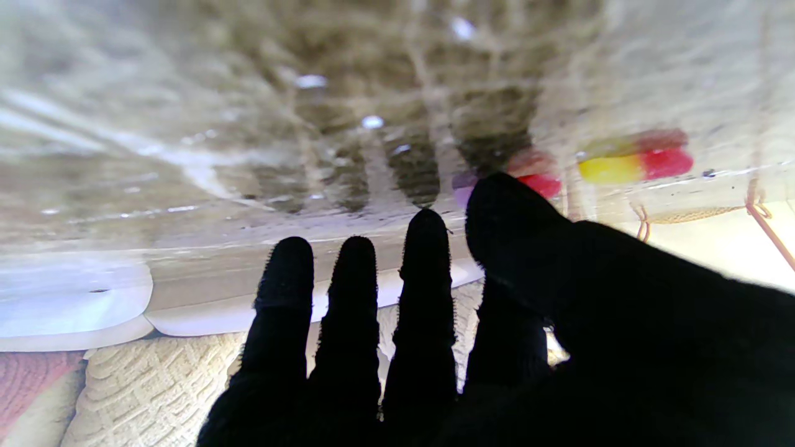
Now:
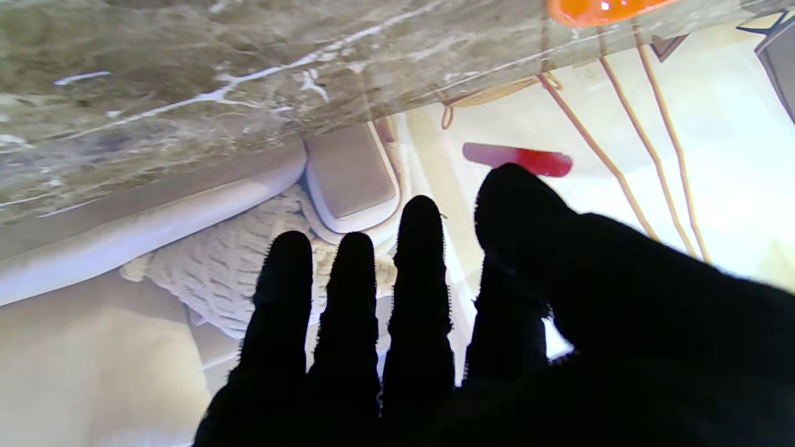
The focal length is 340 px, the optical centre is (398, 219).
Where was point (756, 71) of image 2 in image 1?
out of view
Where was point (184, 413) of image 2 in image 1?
out of view
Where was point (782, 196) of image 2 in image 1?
out of view
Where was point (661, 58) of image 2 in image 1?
out of view
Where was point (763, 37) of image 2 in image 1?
out of view
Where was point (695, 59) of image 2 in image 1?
out of view
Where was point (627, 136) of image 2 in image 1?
out of view
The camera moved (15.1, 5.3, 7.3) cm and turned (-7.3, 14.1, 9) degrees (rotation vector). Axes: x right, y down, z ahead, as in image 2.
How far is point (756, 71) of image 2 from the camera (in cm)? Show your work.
Match in image 1: out of view, so can't triangulate
Depth: about 51.6 cm
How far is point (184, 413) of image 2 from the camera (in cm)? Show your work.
Match in image 1: out of view, so can't triangulate
Depth: about 32.9 cm
